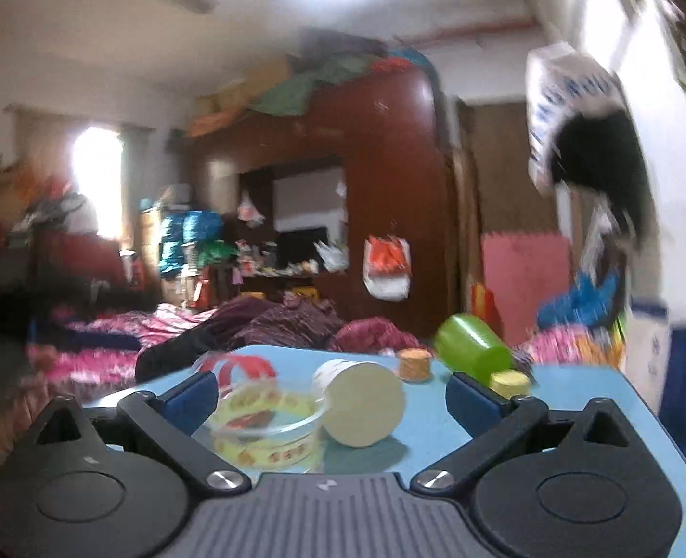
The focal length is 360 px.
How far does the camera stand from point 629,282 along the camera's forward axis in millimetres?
1149

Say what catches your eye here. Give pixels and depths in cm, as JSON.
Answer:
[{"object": "cup", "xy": [361, 404], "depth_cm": 26.2}]

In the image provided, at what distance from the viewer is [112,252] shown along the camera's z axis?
9.119 feet

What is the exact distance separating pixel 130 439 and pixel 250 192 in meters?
3.48

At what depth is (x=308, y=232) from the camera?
3.21 m

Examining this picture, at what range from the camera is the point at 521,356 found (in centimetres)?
36.3

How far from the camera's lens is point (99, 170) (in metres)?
2.99

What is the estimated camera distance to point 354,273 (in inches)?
106.09

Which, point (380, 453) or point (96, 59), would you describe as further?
point (96, 59)

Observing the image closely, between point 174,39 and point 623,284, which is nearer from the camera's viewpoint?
point 623,284

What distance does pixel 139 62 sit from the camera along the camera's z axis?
2984mm

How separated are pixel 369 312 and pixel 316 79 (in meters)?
2.00

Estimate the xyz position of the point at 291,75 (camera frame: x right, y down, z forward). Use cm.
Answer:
(-45.9, -184.8, 286.9)

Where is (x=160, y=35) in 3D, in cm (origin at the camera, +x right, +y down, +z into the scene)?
(-180.7, -247.7, 264.3)

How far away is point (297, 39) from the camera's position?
2892mm

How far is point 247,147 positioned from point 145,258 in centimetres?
156.4

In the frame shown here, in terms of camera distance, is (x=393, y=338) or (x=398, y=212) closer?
(x=393, y=338)

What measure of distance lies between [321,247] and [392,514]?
293.3 centimetres
